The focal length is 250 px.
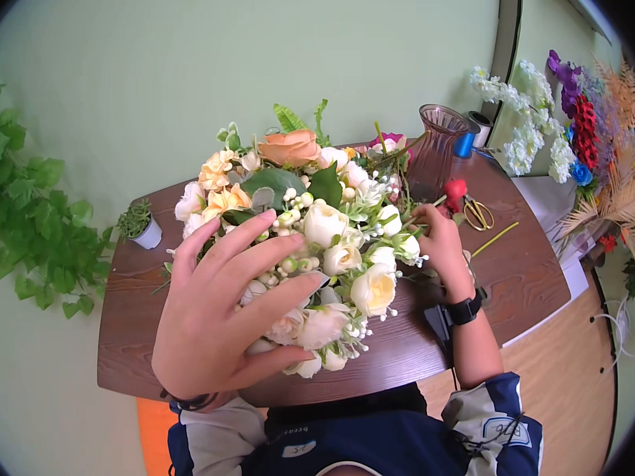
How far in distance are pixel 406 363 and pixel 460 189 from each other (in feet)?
1.01

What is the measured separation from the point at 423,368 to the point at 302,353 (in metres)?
0.31

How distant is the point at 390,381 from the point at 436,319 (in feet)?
0.41

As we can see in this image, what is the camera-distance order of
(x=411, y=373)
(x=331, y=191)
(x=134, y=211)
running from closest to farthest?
1. (x=331, y=191)
2. (x=411, y=373)
3. (x=134, y=211)

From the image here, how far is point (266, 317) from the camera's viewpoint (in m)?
0.13

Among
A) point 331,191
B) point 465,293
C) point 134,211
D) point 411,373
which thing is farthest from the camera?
point 134,211

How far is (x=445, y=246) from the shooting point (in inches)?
12.39

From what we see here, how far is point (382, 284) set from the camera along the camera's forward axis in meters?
0.15

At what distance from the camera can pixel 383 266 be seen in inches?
5.88

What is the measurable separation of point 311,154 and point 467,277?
27.9 centimetres

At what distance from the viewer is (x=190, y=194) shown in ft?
0.63

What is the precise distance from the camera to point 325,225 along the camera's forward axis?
148 millimetres

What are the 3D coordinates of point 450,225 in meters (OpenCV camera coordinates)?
(0.199, -0.019, 0.328)

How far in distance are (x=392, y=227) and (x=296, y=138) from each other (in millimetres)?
112

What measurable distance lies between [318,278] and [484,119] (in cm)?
76.4

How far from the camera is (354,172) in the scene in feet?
0.75

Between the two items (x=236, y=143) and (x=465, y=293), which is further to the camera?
(x=465, y=293)

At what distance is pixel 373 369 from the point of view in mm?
348

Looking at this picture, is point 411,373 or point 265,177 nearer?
point 265,177

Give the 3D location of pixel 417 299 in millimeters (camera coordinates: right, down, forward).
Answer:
(181, 110, 404)

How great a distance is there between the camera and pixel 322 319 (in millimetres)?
144

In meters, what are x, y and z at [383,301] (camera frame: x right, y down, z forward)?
(0.043, 0.041, 0.151)
